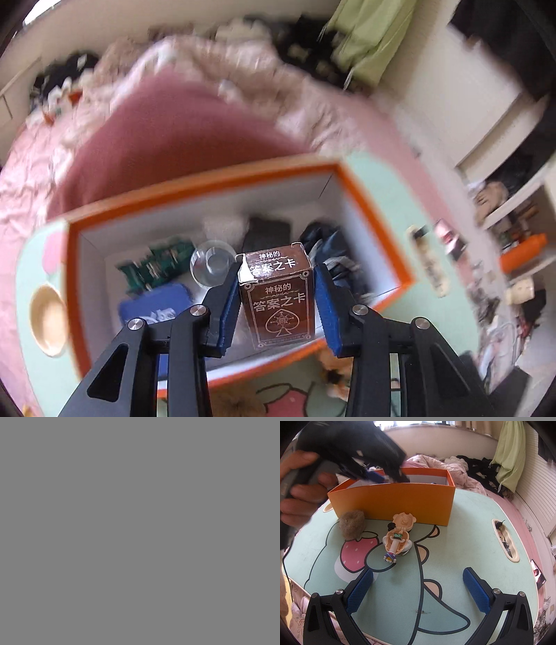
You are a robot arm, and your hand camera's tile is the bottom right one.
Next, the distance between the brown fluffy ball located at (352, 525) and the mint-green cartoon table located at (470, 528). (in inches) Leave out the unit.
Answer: 7.3
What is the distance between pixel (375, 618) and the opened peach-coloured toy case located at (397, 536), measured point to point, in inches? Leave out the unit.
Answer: 3.8
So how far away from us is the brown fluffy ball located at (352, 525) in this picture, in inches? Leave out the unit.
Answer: 5.2
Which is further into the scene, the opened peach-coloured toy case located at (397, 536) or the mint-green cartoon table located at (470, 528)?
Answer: mint-green cartoon table
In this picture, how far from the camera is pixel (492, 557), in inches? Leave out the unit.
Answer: 4.8
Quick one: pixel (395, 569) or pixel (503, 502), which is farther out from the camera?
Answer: pixel (503, 502)
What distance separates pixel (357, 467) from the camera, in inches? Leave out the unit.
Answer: 4.4
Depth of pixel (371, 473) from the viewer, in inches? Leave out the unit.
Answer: 5.3
